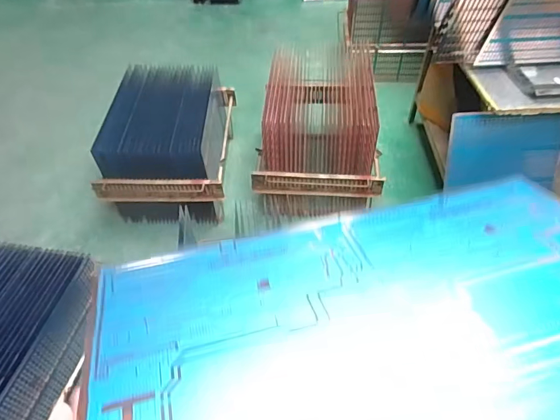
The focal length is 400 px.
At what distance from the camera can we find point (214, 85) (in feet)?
4.532

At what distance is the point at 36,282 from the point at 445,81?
1.262 meters

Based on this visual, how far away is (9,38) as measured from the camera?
213.4 cm

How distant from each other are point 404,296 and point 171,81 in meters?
1.229

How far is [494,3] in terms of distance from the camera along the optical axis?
85.3 centimetres

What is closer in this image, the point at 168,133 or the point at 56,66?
the point at 168,133

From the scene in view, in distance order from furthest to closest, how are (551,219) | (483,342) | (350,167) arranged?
(350,167) > (551,219) > (483,342)

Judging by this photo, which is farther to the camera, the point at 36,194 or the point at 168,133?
the point at 36,194

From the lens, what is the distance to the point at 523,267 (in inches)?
14.80

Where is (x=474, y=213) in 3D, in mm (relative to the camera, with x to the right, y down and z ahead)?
(217, 4, 450)

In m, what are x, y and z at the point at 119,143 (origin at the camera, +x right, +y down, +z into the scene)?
(-0.457, -0.190, 1.143)

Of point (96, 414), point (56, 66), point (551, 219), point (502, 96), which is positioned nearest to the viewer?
point (96, 414)

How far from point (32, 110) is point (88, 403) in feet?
6.387

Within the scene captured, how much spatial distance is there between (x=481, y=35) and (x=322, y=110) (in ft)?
1.408

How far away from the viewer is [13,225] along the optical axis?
1390 millimetres

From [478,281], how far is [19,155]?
1.834m

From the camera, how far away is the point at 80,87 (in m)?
1.982

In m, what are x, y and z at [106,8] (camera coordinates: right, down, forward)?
(-0.985, -1.146, 2.283)

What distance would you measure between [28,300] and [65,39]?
6.045 ft

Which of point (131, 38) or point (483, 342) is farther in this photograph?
point (131, 38)

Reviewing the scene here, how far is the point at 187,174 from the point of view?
1171mm

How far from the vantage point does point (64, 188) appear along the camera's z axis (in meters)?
1.584

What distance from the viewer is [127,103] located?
4.160 feet
